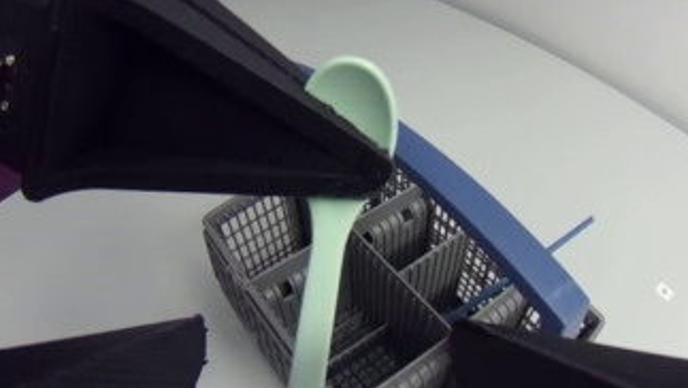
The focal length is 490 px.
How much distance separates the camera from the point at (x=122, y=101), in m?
About 0.106 m
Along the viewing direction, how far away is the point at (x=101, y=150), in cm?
About 10.8 cm
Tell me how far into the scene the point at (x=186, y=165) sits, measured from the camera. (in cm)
About 11.1 cm
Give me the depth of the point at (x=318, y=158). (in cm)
About 11.8 cm
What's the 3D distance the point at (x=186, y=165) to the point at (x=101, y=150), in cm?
About 2.2 cm
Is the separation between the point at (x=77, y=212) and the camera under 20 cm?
No
